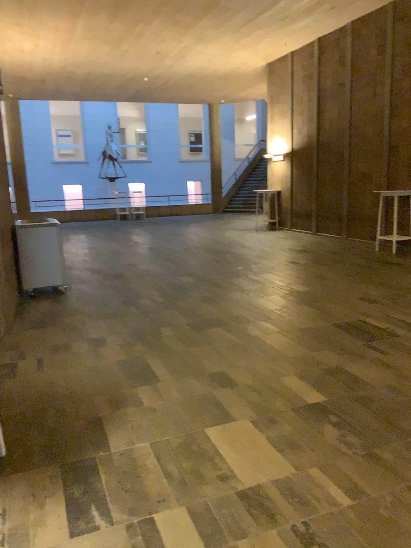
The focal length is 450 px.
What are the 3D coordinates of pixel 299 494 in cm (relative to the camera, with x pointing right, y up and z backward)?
(46, -110, -221)

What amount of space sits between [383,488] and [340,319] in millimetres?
2775

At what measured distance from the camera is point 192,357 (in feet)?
13.0

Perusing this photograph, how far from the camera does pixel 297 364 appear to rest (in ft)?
12.4

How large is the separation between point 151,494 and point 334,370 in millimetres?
1911

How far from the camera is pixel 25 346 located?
4.30 meters

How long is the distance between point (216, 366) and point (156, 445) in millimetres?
1183

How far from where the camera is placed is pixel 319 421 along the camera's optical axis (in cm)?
286

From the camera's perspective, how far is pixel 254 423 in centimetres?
286

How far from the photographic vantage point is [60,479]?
2400 millimetres

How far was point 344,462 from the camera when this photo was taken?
2453 millimetres

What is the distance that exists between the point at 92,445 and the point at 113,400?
549 millimetres

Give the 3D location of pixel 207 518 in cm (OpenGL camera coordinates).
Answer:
(1, -113, -206)

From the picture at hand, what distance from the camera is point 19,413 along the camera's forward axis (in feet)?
10.1

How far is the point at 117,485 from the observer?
2324mm

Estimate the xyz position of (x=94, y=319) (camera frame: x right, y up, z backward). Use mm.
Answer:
(-1200, -554, -4941)
